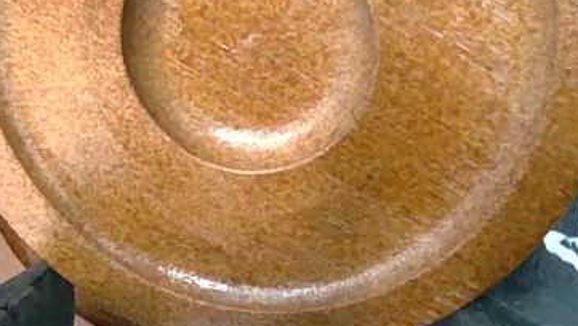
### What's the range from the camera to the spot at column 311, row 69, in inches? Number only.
4.3

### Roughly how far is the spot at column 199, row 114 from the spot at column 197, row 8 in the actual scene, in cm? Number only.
1.7

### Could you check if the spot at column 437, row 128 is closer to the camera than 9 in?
Yes.

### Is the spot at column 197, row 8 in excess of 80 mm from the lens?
Yes.

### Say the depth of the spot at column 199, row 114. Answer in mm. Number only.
113

